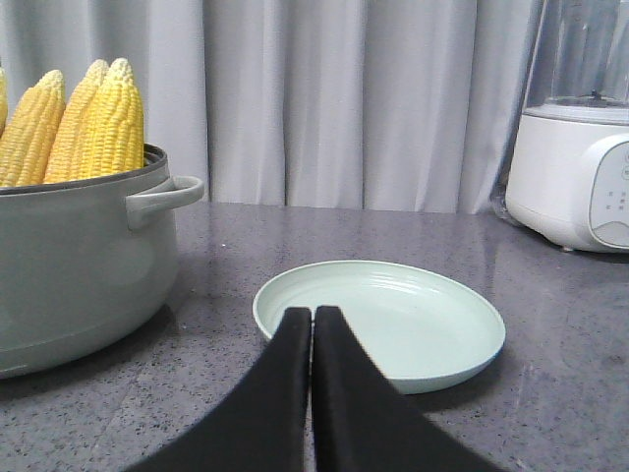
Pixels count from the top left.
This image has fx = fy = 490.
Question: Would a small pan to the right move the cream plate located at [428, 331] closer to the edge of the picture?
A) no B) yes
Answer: A

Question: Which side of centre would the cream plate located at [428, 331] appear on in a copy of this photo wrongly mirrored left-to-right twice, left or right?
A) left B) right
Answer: B

